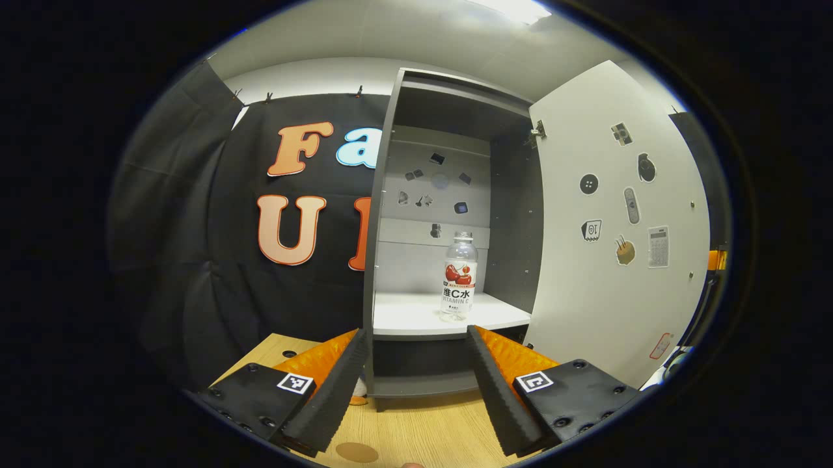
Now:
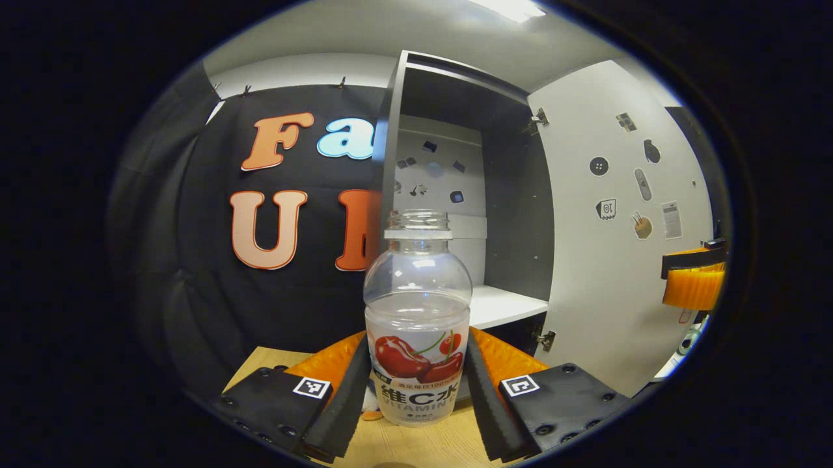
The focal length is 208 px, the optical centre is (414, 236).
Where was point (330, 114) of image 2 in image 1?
[349, 124]
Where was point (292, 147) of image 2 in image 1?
[313, 155]
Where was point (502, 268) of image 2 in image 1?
[499, 278]
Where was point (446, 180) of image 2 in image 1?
[451, 191]
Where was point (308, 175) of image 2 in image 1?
[328, 182]
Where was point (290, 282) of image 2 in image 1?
[308, 277]
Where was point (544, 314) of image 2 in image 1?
[526, 327]
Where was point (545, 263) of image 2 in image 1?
[532, 277]
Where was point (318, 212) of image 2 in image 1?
[336, 216]
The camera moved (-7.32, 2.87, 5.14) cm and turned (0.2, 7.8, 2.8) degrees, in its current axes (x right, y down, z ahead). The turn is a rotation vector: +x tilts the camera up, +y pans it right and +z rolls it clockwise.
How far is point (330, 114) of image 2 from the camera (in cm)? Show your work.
Same point in image 1: (349, 124)
Lens distortion: too large to triangulate
Estimated depth ≈ 67.9 cm
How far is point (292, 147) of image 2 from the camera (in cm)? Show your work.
Same point in image 1: (313, 155)
Lens distortion: too large to triangulate
Estimated depth ≈ 62.5 cm
